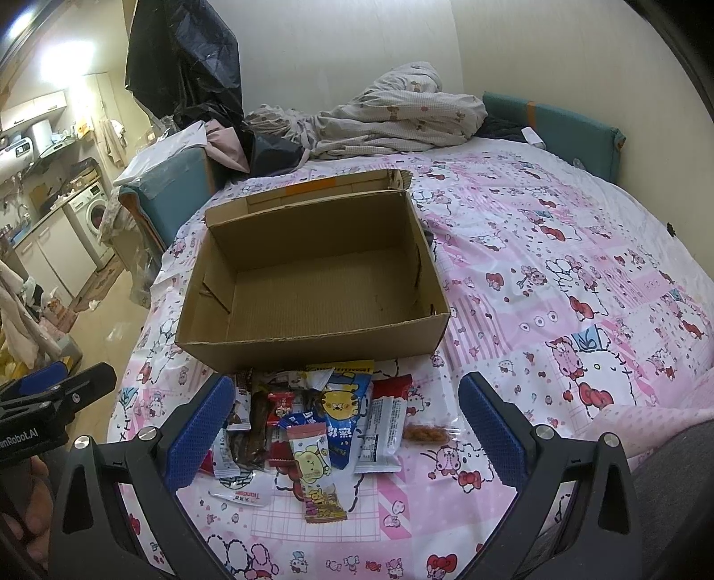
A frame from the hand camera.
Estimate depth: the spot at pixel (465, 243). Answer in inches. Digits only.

16.7

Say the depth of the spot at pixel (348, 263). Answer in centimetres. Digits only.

40.7

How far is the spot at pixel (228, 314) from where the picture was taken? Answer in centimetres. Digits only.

38.3

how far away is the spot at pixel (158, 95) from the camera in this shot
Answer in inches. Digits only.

33.1

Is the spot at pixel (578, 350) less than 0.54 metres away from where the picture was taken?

Yes.

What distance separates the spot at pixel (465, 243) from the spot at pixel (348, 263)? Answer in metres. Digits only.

0.200

